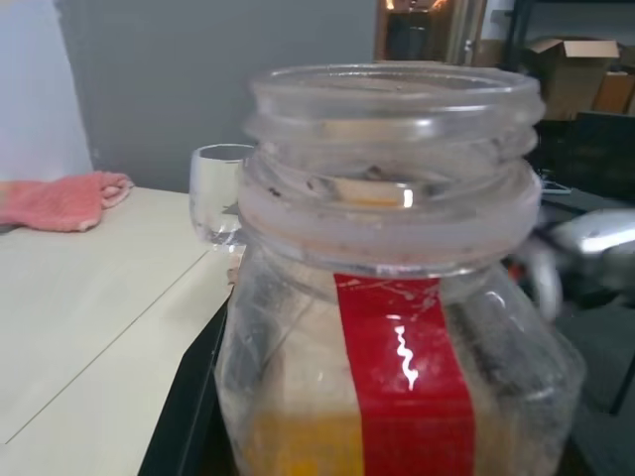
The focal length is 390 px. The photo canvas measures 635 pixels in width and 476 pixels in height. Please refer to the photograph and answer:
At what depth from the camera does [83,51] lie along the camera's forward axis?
0.675 meters

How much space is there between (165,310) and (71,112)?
52.6 cm

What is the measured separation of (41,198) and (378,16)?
0.551m

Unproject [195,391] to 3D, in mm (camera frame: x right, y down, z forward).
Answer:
(-20, 25, 63)

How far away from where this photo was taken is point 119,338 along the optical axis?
0.353 m

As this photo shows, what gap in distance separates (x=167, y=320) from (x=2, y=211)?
1.164ft

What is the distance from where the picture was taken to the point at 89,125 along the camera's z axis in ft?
2.406

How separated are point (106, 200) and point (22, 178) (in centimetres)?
14.9

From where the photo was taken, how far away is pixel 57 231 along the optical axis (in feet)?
1.764

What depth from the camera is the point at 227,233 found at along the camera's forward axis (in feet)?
1.048

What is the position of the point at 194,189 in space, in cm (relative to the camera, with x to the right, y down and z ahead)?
(-9.7, -3.9, 30.8)

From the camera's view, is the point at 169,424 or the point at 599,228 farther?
the point at 599,228

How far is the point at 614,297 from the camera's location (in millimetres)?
263

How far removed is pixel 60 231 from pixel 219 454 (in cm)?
58.9

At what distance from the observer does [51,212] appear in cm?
54.4

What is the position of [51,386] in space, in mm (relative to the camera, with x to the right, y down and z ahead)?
(-209, 115, 302)

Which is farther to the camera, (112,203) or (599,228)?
(112,203)

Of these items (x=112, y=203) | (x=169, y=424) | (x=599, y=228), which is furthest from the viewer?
(x=112, y=203)

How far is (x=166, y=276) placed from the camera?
0.448m

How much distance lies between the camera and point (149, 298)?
40.8 centimetres

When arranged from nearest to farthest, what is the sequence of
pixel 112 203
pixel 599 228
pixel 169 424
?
pixel 169 424
pixel 599 228
pixel 112 203
